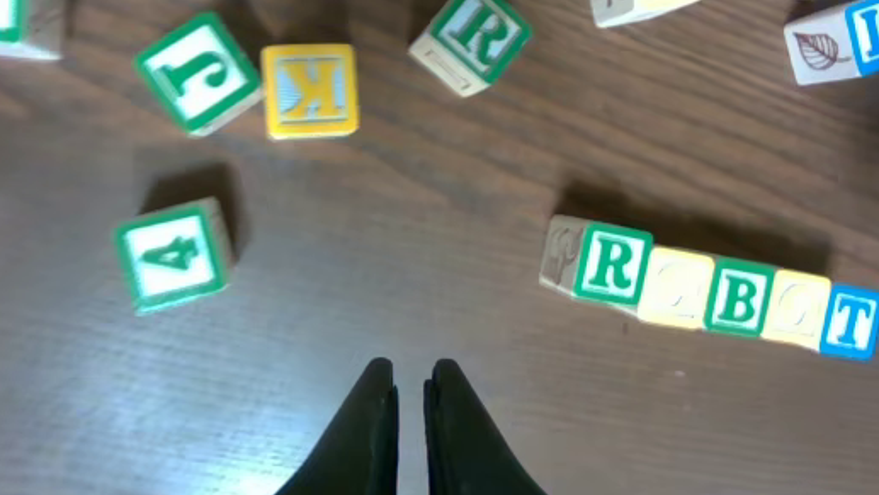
[request] how much left or right till im lined up with the yellow block @ x=680, y=269
Tell me briefly.
[reply] Best guess: 11.1 cm to the right.
[request] How far must you still advance to be level with the yellow block @ x=680, y=269? Tell me briefly.
[reply] About 11.5 cm, forward only.
[request] how far forward must the claw go to be level with the yellow cube @ x=310, y=72
Tell me briefly.
[reply] Approximately 11.5 cm.
[request] Distance and direction, both horizontal and vertical, from the gripper's aim to the yellow cube @ x=310, y=72? Tell me briefly.
[reply] 3.2 cm to the left and 2.7 cm up, then it's aligned.
